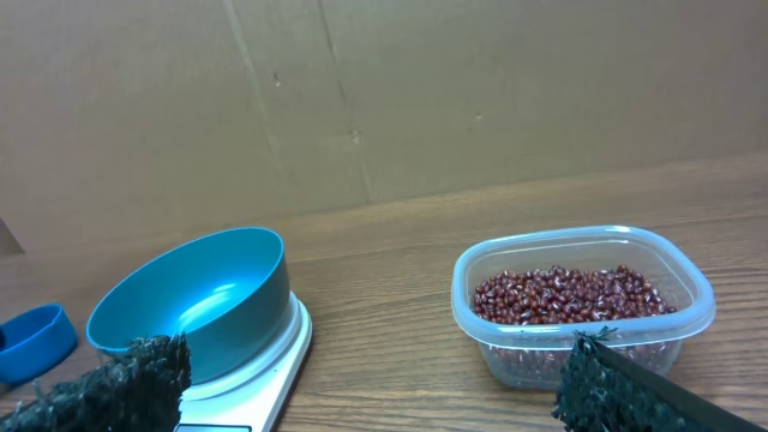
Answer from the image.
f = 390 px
The TCP, moving up or down in the tool frame to center on the white scale at (x=231, y=403), needs to go 19.1 cm down.
The lateral shift required before the jaws line up with the bowl at (x=209, y=292) is 18.4 cm to the left.
The remaining forward travel before the fingers are even with the white scale at (x=231, y=403) is 14.2 cm.
Projected onto the approach axis, the distance from the fingertips to the bowl at (x=209, y=292) comes to 26.7 cm.
In this image, the white scale at (x=231, y=403) sits on the gripper's left.
